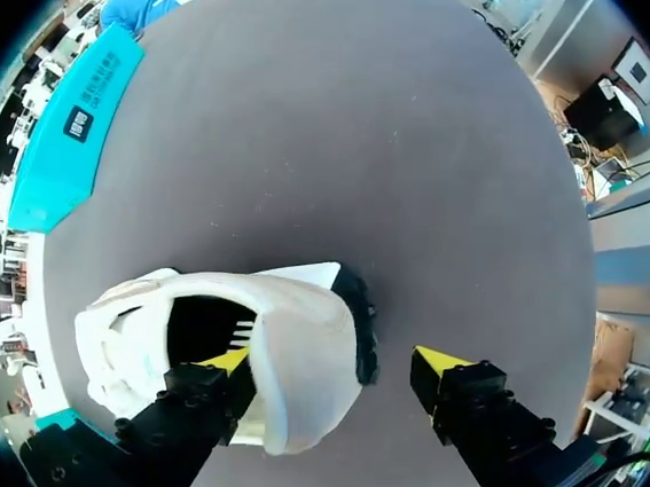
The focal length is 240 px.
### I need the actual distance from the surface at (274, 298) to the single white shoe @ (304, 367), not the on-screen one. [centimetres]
3 centimetres.

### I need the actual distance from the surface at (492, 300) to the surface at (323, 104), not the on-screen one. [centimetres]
22 centimetres.

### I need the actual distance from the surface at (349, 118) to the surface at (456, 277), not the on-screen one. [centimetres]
16 centimetres.

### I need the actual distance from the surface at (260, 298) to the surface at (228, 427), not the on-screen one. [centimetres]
5 centimetres.

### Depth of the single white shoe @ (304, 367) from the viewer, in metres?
0.07 metres.

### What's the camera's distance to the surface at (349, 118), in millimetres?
193 millimetres.

